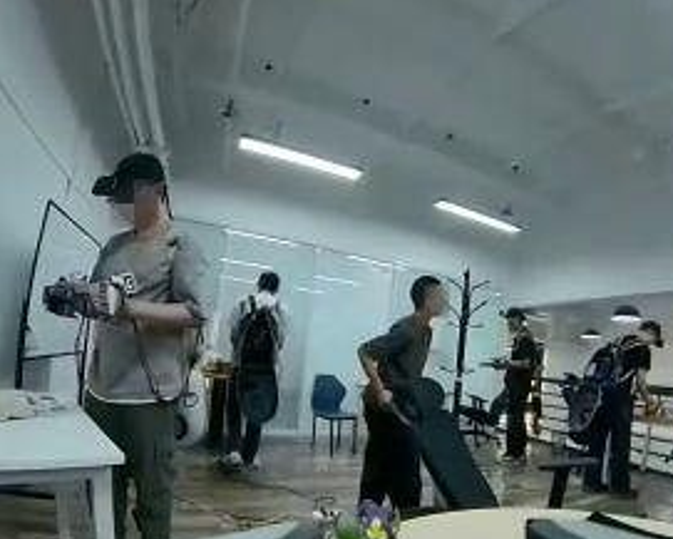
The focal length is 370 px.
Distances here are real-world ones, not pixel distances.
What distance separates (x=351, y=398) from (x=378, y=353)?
9.841 ft

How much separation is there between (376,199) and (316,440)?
3.279m

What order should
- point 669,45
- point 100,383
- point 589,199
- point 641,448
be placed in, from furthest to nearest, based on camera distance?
point 589,199 → point 641,448 → point 669,45 → point 100,383

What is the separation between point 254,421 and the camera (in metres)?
2.912

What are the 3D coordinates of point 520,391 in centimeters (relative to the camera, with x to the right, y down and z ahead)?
(201.3, 132.3, 364.8)

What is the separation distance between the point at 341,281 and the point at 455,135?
231.5 cm

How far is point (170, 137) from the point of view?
4.459 m

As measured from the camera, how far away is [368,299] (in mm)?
5064

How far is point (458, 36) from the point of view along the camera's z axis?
2936 mm

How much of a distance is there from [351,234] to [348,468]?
2990mm

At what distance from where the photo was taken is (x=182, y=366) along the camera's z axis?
141.4 centimetres

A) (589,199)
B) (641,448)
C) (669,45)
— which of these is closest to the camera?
(669,45)

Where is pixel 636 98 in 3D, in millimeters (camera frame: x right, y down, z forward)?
(2667, -1779, 2761)

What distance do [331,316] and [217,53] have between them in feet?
10.469

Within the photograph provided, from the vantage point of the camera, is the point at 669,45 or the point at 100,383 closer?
the point at 100,383

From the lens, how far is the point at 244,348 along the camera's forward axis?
306.7cm

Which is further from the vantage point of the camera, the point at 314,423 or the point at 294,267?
the point at 294,267

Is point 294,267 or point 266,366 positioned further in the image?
point 294,267

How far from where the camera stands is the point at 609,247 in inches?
162.03

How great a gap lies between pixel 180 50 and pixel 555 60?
3.126 m

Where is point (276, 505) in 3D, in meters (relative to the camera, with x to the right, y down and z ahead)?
(-0.464, 1.536, 2.229)

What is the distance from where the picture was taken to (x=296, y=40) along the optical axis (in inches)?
133.29

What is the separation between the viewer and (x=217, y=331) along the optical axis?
4.408 metres
